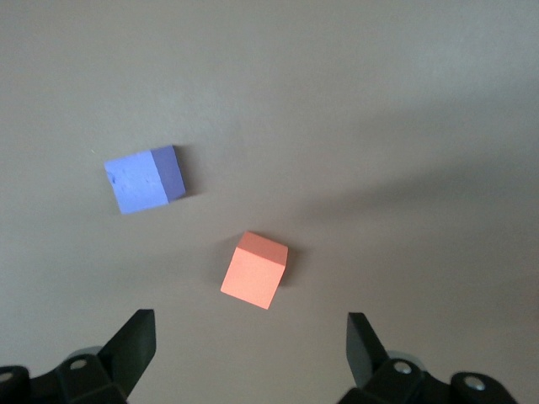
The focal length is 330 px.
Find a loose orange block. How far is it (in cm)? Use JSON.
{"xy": [254, 272], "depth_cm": 36.8}
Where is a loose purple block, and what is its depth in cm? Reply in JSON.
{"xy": [146, 179], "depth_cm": 35.7}
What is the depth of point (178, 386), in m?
0.496
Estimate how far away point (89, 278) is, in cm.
46.3
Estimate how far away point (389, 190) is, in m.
0.395
